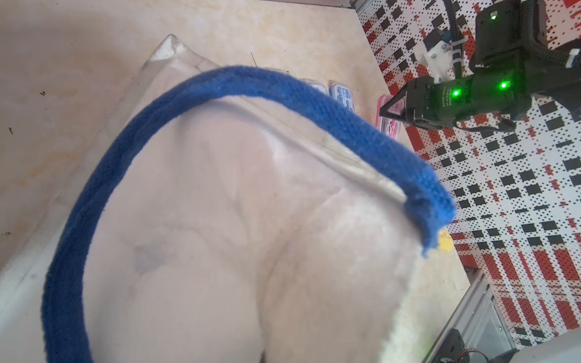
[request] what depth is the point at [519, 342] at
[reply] 655 millimeters.
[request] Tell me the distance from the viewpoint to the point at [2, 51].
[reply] 267 millimeters.
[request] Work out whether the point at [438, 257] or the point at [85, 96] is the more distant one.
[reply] The point at [438, 257].
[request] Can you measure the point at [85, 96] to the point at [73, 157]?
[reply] 74 millimeters.
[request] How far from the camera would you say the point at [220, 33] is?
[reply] 430 millimeters.
